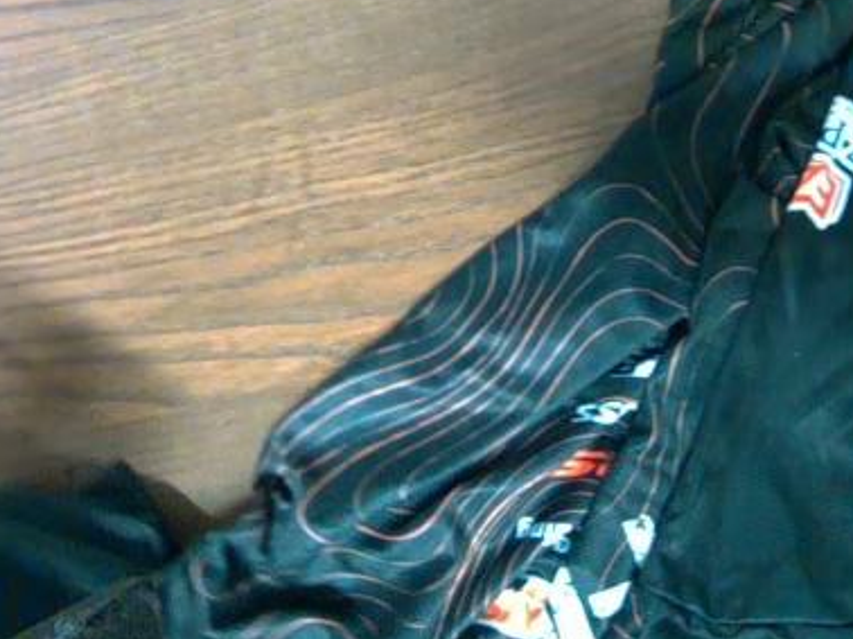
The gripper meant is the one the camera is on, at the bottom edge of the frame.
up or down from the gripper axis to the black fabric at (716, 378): Down.
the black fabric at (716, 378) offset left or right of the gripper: 79 millimetres right.
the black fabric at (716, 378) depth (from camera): 293 millimetres.
